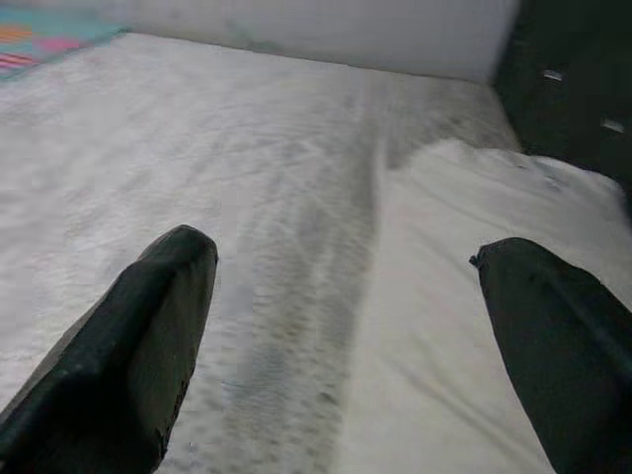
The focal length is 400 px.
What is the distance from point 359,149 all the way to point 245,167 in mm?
253

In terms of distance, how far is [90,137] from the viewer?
2.633 feet

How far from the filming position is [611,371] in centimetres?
6.1

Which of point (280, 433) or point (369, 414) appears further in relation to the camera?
point (280, 433)

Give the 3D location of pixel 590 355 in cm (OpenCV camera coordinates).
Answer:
(4.3, 2.0, 6.4)

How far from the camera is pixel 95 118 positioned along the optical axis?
34.07 inches

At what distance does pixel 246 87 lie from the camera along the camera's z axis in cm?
106.1

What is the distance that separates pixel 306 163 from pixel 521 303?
29.03 inches

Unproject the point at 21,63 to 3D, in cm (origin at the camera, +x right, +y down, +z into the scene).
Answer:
(-79.0, -44.9, 106.1)

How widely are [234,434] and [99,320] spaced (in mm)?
388

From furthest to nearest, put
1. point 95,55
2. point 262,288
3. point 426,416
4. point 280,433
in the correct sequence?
point 95,55 → point 262,288 → point 280,433 → point 426,416

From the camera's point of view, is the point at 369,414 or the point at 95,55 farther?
the point at 95,55

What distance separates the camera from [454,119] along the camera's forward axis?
1001 millimetres

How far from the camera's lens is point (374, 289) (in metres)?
0.432

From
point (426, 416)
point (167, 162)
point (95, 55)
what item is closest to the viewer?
point (426, 416)

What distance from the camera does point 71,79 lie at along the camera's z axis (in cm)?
101.7

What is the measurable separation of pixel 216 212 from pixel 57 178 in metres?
0.295

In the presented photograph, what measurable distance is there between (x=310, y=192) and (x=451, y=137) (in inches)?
16.17

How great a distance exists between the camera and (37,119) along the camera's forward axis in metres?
0.846

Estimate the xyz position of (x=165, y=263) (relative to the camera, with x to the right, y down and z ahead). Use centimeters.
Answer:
(-2.9, 0.6, 7.5)

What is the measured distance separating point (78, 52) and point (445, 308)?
128.6 centimetres

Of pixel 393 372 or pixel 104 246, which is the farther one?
pixel 104 246

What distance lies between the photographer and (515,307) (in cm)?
8.6
